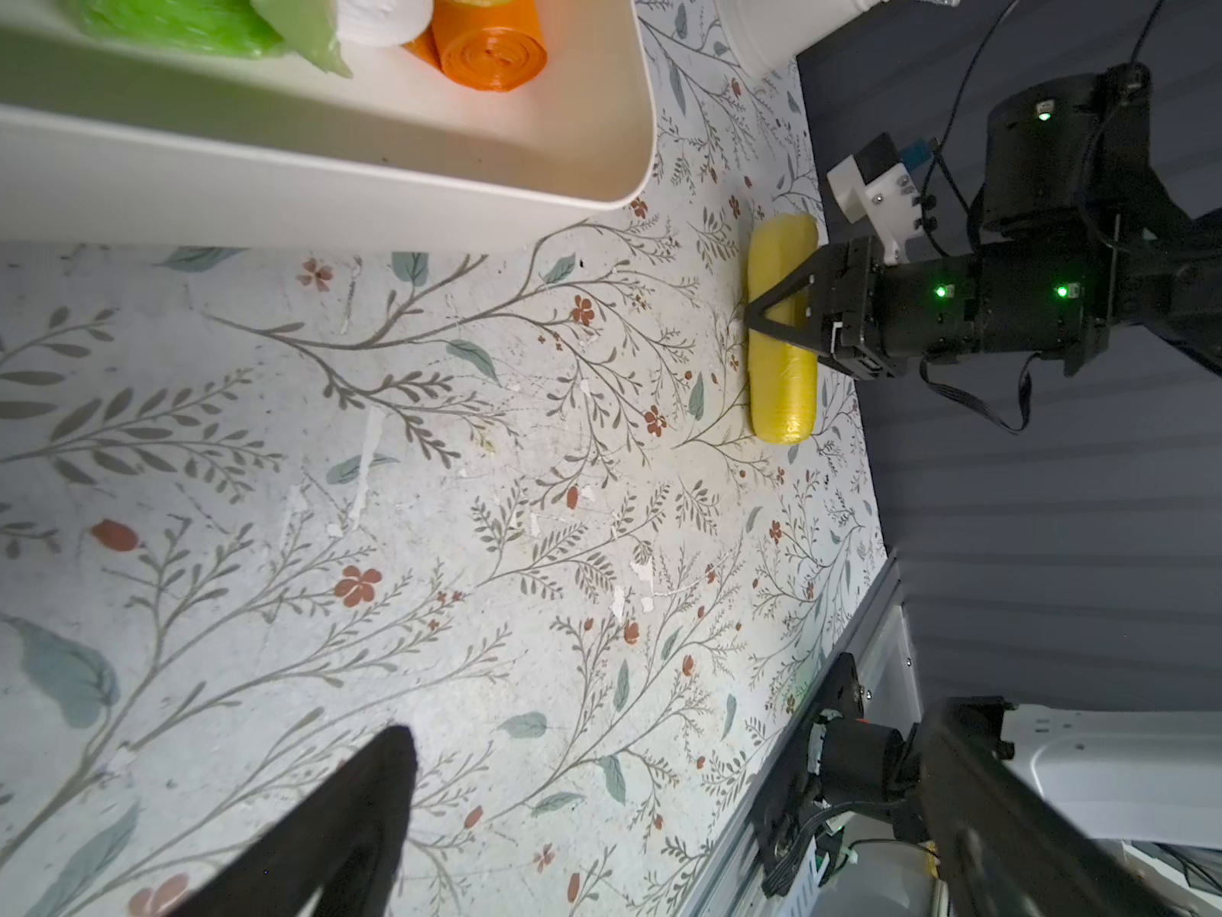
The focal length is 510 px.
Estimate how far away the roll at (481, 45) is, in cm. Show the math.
Actual size ~ 5.5 cm
Opposite edges: (406, 45), (544, 45)
Apparent size = 544 - 406 = 138 px
Depth = focal length * actual size / apparent size = 510 * 5.5 / 138 = 20.3 cm
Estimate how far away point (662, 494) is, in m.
0.311
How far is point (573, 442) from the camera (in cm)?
26.0
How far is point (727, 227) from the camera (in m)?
0.400
